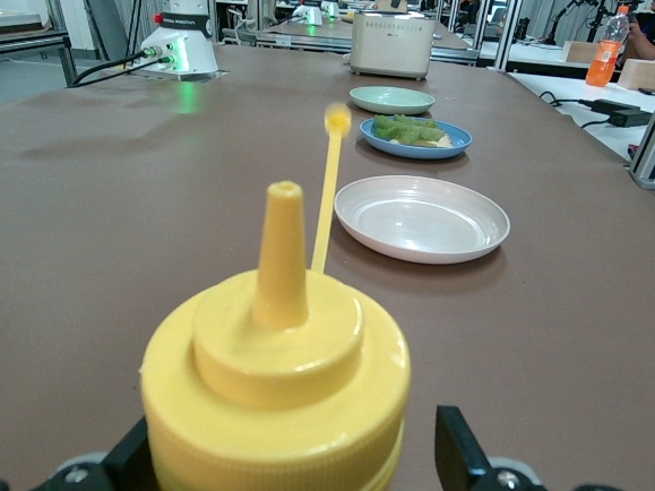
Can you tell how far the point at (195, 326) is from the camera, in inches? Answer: 3.6
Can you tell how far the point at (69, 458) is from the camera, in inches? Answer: 9.6
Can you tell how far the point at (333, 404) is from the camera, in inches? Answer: 3.4
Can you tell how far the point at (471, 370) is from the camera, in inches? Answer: 12.4
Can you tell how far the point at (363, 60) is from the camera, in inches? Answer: 54.7
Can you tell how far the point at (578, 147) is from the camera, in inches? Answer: 33.3
